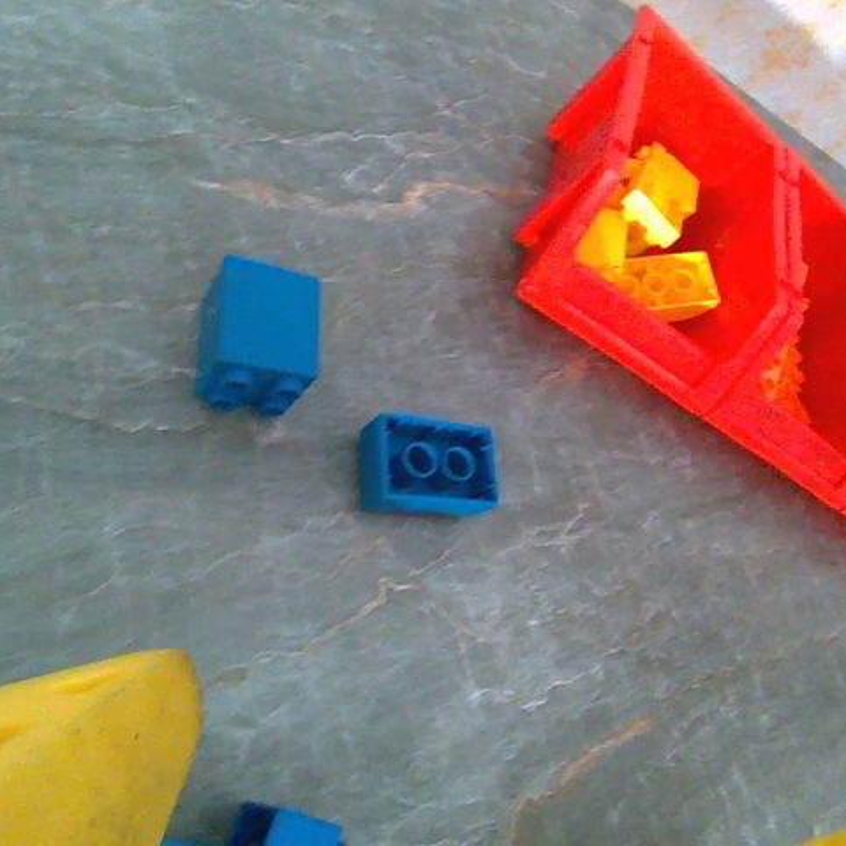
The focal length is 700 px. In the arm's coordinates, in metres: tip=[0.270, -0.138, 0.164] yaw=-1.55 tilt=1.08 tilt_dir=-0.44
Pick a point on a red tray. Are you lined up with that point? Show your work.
Red tray: at (640, 344)
Going straight down, the gripper lands at: (212, 727)
Gap right in the image ≈ 0.153 m
Gap up in the image ≈ 0.170 m
Image right, in the arm's axes = (cos(yaw), sin(yaw)) = (cos(-1.55), sin(-1.55)) = (0.021, -1.000)
Image up, in the arm's axes = (-sin(yaw), cos(yaw)) = (1.000, 0.021)
Move = gap right * image right + gap up * image up = 0.153 * (0.021, -1.000) + 0.170 * (1.000, 0.021) = (0.173, -0.149) m
New position = tip + move = (0.270, -0.138) + (0.173, -0.149) = (0.443, -0.287) m
Length of the move = sqrt(0.173^2 + (-0.149)^2) = 0.228 m
Lined up (within 0.02 m)? 0.228 >= 0.02, so no
